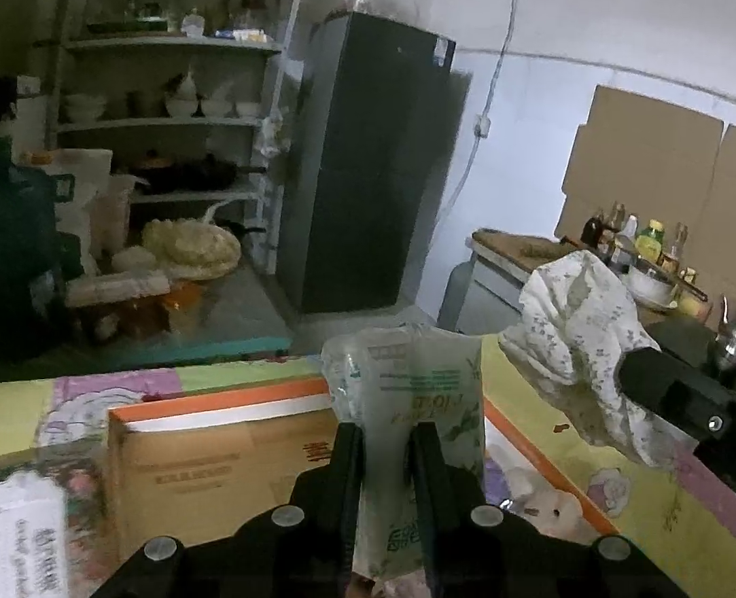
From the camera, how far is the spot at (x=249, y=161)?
78.3 in
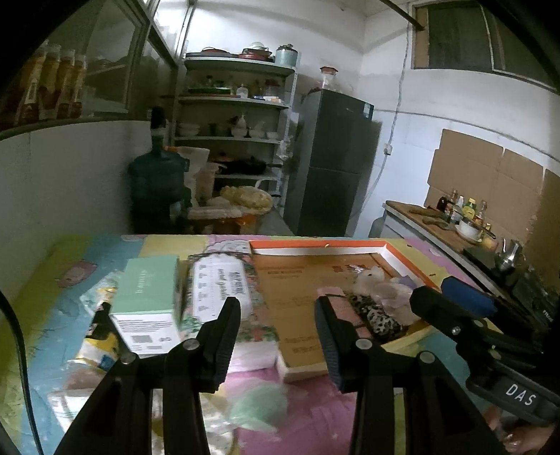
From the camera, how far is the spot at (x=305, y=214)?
81.7 in
